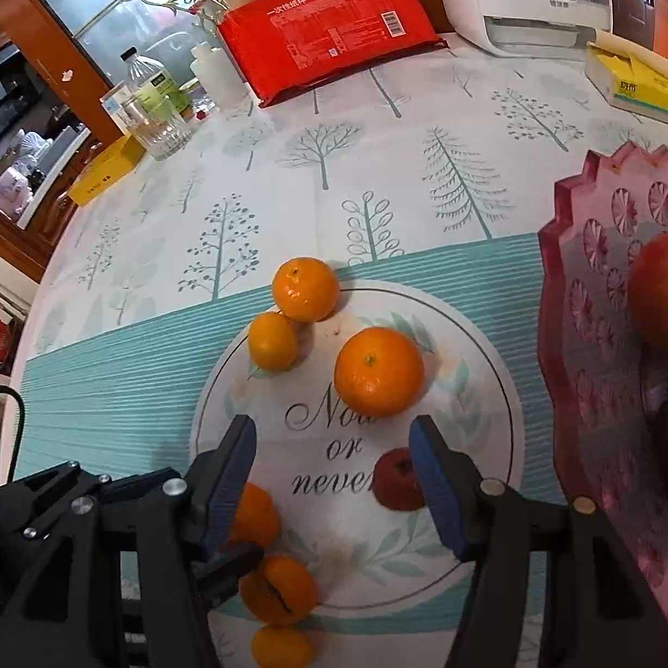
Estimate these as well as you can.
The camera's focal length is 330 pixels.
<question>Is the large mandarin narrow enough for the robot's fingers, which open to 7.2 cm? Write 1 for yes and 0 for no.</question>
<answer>1</answer>
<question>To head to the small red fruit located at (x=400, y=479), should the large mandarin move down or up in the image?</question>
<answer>down</answer>
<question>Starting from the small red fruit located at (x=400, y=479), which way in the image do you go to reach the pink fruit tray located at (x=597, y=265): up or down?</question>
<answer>up</answer>
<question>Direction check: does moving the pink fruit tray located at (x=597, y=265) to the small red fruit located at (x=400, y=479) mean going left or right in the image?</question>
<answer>left</answer>
